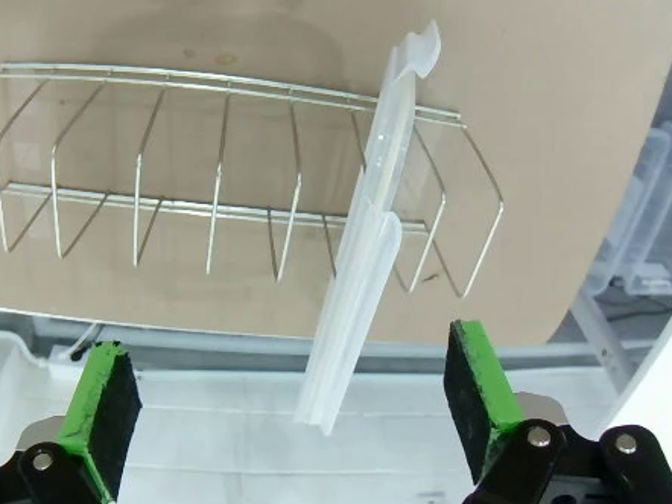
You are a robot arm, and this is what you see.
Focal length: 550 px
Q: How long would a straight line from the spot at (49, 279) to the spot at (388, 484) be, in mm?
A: 1254 millimetres
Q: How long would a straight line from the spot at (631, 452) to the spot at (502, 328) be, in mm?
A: 397 millimetres
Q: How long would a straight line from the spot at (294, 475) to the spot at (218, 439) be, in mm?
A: 237 millimetres
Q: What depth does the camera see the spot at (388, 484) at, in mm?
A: 1419 millimetres
